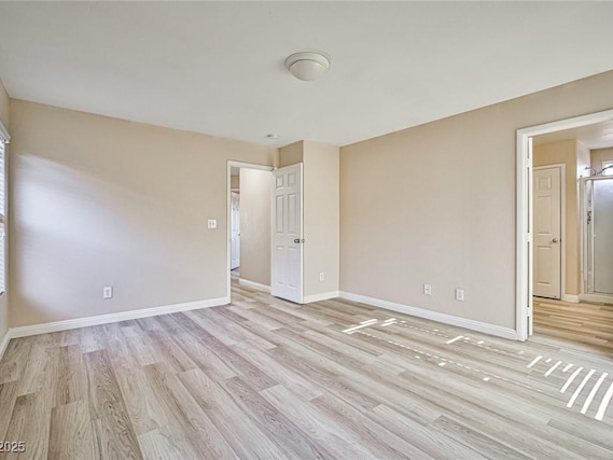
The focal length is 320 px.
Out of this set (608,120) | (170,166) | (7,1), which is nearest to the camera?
(7,1)

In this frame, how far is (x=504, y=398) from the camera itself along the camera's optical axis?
2.09m

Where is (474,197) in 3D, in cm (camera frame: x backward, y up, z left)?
(-349, 36, -186)

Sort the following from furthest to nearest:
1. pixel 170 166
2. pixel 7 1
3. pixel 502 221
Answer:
pixel 170 166 > pixel 502 221 > pixel 7 1

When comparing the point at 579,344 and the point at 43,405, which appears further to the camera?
the point at 579,344

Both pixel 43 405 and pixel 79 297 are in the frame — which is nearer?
pixel 43 405

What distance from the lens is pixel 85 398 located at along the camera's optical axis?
83.7 inches

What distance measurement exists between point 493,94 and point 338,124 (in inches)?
66.8

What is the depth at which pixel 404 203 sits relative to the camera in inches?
164

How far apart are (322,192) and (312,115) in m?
1.48

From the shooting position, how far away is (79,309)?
11.8ft

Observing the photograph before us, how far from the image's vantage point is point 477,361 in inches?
105

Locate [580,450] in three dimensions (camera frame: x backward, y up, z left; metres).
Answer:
(-1.59, -1.12, -1.39)

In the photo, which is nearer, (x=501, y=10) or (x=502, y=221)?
(x=501, y=10)

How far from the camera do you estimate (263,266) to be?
19.0ft

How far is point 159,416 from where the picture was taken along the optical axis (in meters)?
1.91

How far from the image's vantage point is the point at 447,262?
372 centimetres

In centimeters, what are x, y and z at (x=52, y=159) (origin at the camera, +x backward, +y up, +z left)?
(-345, 76, 274)

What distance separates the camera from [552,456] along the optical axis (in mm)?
1556

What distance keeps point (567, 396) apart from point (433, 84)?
8.57 ft

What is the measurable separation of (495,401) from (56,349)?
367 cm

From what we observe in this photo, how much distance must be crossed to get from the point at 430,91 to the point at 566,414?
2.69 m

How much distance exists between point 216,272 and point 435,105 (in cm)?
352
